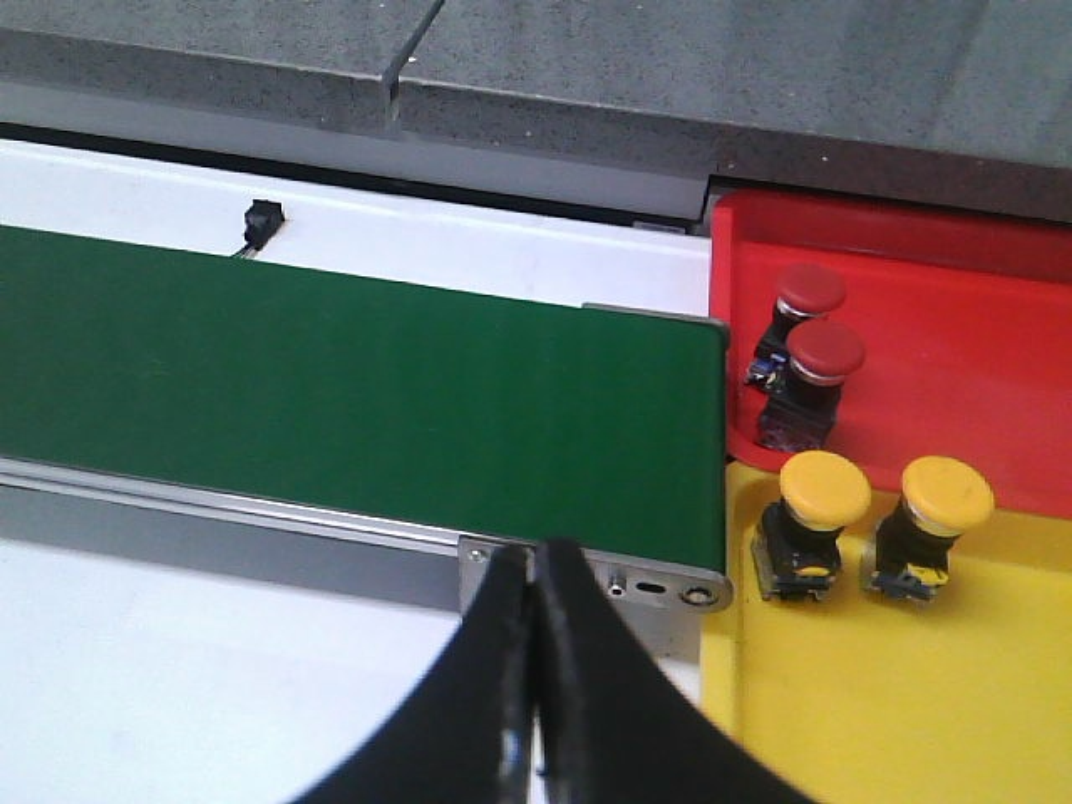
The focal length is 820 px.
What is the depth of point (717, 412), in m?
0.394
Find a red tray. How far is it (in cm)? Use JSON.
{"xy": [958, 305], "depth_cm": 55.5}
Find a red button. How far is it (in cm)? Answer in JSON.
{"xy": [809, 288], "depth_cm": 44.4}
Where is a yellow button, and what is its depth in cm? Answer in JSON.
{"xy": [824, 486], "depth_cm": 35.4}
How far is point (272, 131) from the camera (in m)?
0.610
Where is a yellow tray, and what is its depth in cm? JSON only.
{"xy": [873, 699], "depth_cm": 36.7}
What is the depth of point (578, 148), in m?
0.562
